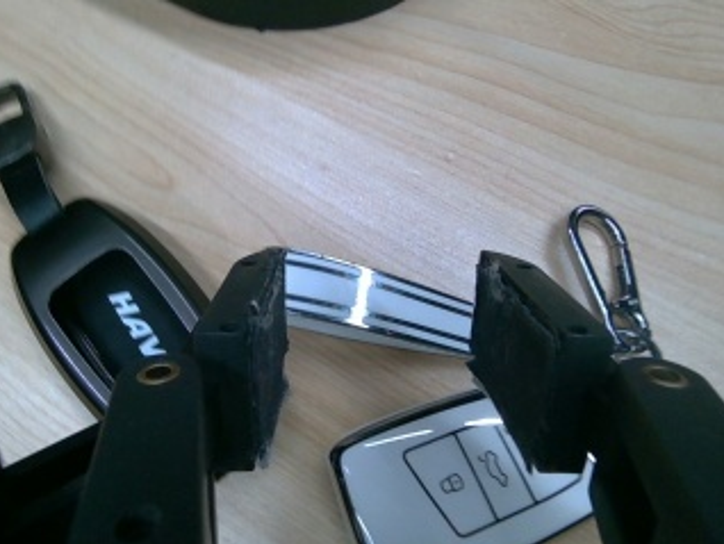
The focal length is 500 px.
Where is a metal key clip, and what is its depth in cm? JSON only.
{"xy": [624, 319], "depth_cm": 14.1}
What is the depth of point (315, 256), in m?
0.128
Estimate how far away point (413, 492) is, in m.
0.115
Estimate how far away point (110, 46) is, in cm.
17.7
